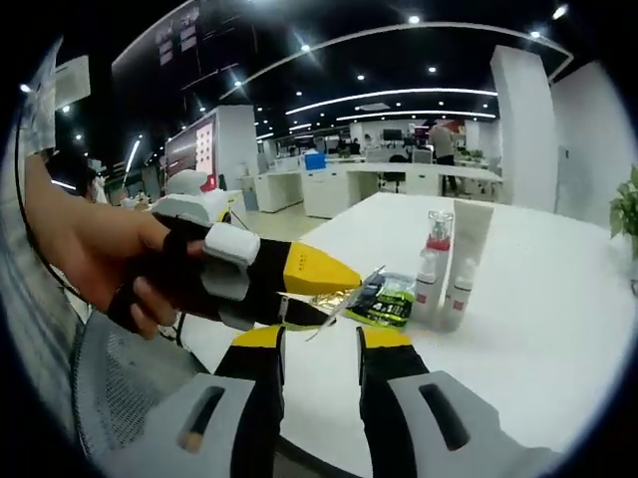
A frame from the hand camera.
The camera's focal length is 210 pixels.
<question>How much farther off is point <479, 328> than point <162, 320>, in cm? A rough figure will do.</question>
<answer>Approx. 13cm</answer>
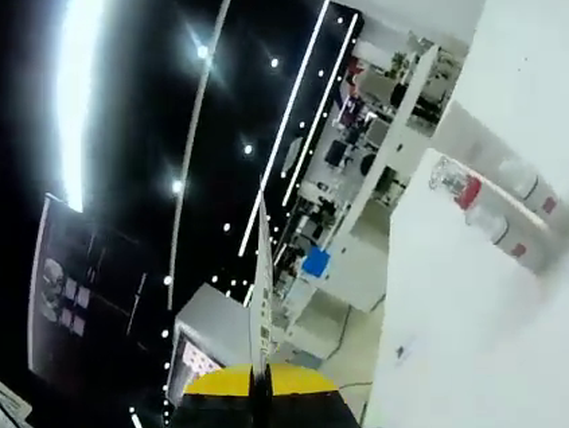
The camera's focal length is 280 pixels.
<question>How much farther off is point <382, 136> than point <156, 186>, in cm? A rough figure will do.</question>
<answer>Approx. 94cm</answer>
